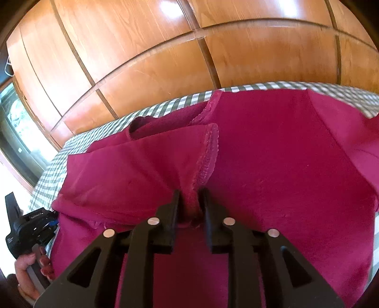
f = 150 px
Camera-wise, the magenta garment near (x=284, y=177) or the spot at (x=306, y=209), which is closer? spot at (x=306, y=209)
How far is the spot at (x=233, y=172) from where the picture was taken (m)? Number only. 0.124
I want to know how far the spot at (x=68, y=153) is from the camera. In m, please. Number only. 0.453
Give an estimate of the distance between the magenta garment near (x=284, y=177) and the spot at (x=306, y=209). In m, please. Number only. 0.036
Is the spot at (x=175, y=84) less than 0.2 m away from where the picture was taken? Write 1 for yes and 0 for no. 0
